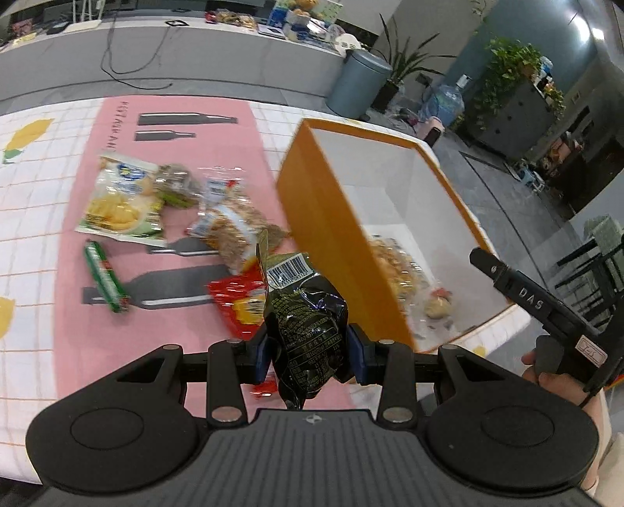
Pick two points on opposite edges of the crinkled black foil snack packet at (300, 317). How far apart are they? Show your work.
Real span ≈ 3.7 cm
Opposite edges: (265, 322), (347, 312)
Span in the image = √((347 - 265)² + (322 - 312)²) = 83 px
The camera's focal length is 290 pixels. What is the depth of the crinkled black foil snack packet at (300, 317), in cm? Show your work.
Depth = focal length × real span / span in the image = 290 × 3.7 / 83 = 12.9 cm
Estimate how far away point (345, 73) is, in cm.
132.3
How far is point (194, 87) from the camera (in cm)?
115.7
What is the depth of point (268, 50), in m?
1.17
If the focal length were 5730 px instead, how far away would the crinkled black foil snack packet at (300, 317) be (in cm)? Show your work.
Depth = focal length × real span / span in the image = 5730 × 3.7 / 83 = 255.4 cm
